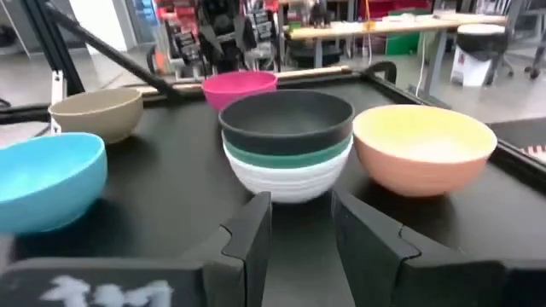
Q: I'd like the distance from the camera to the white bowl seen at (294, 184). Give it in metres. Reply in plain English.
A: The estimated depth of the white bowl seen at (294, 184) from the camera is 0.274 m.
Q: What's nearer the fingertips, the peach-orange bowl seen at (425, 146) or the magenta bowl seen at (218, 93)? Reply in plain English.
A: In the comparison of the peach-orange bowl seen at (425, 146) and the magenta bowl seen at (218, 93), the gripper's nearest is the peach-orange bowl.
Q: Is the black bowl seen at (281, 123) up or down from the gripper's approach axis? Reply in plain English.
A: For pointing at the black bowl seen at (281, 123), the required vertical shift in the tool frame is down.
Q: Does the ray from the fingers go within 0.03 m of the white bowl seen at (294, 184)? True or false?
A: false
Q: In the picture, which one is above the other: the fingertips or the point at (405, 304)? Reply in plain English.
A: The fingertips appear above the point at (405, 304) in the picture.
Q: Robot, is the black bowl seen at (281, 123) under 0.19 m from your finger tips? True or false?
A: false
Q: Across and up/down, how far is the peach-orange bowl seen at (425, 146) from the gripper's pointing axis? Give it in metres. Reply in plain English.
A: The alignment correction needed for the peach-orange bowl seen at (425, 146) in the gripper frame is 0.194 m to the right and 0.065 m down.
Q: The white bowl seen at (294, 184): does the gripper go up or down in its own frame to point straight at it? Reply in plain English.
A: In the tool frame, the vertical direction toward the white bowl seen at (294, 184) is down.
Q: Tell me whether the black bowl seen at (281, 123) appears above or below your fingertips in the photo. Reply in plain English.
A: The black bowl seen at (281, 123) appears above the fingertips in the photo.
